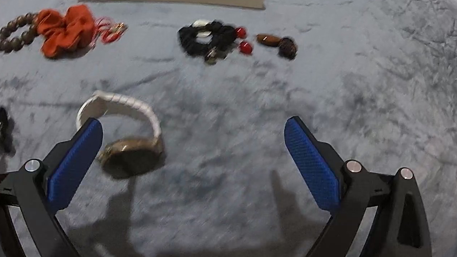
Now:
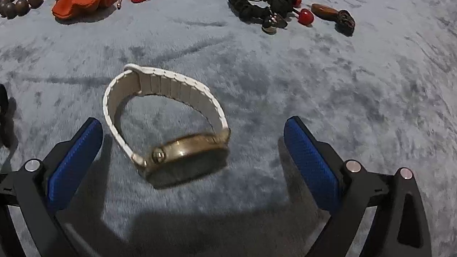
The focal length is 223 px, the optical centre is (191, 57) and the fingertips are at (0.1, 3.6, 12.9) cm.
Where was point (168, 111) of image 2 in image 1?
[124, 126]
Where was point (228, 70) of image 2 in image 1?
[170, 96]
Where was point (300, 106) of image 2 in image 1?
[228, 122]
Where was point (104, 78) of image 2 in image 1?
[80, 103]
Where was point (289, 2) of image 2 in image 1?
[227, 38]
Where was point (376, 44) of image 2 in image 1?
[320, 64]
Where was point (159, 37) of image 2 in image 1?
[121, 71]
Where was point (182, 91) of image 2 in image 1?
[133, 111]
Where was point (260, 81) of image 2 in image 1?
[194, 104]
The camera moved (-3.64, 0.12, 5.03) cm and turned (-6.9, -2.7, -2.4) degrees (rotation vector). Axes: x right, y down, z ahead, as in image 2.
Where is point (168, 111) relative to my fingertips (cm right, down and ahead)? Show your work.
In image 1: (124, 126)
Lens distortion: too large to triangulate
Depth ≈ 13.7 cm
Right of the camera = (x - centre x) × depth / focal length = (168 - 191) × 13.7 / 223 = -1.4 cm
Down from the camera = (y - centre y) × depth / focal length = (111 - 57) × 13.7 / 223 = 3.3 cm
From the fingertips = (right, down, depth) - fingertips = (-1.4, 3.3, 13.7) - (0.1, 3.6, 12.9) = (-1.5, -0.3, 0.8) cm
Between the fingers? maybe
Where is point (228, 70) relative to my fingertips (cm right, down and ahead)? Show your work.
In image 1: (170, 96)
Lens distortion: small
Without the rotation = (170, 96) rotated by (6.9, 2.7, 2.4) degrees = (180, 68)
Parallax in x = 180 - 228 = -48 px
Pixels from centre = 180 - 191 = -11 px
Depth = (focal length × move right - pixels from centre × move ahead) / parallax = (223 × (-3.64) - (-11) × 5.03) / (-48) = (-811.72 - (-55.33)) / (-48) = -756.39 / (-48) = 15.8 cm
Right of the camera = (x - centre x) × depth / focal length = (228 - 191) × 15.8 / 223 = 2.6 cm
Down from the camera = (y - centre y) × depth / focal length = (70 - 57) × 15.8 / 223 = 0.9 cm
From the fingertips = (right, down, depth) - fingertips = (2.6, 0.9, 15.8) - (0.1, 3.6, 12.9) = (2.5, -2.7, 2.9) cm
Between the fingers? no
